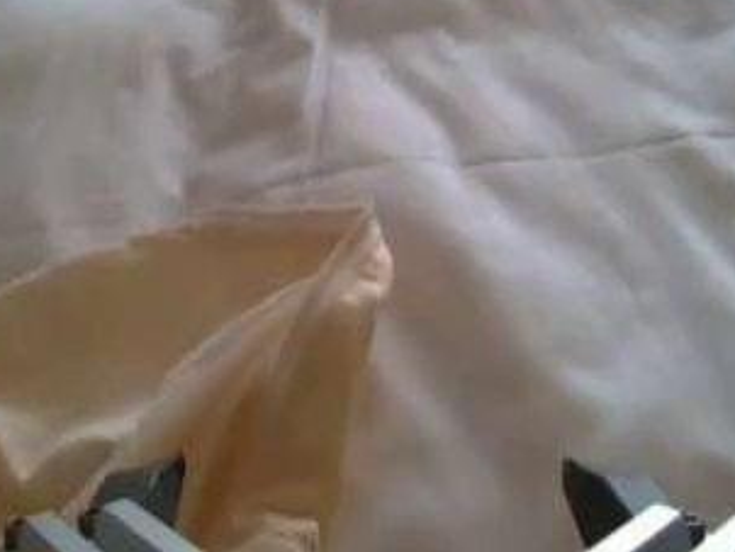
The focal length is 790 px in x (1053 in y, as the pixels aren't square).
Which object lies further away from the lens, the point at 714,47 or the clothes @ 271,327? point at 714,47
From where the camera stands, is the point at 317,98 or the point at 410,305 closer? point at 410,305
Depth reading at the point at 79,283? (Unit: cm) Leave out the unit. 38.0
